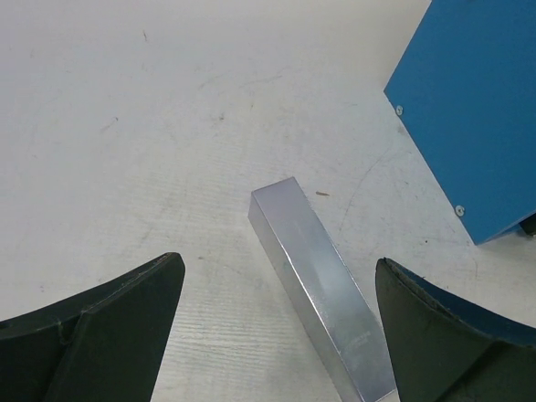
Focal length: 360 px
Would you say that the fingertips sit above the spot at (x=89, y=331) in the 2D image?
Yes.

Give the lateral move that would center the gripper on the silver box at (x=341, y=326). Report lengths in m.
0.039 m right.

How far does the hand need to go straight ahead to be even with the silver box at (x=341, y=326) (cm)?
Looks like 1.7 cm.

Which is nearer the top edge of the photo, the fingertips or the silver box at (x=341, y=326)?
The fingertips are nearer the top of the photo than the silver box at (x=341, y=326).

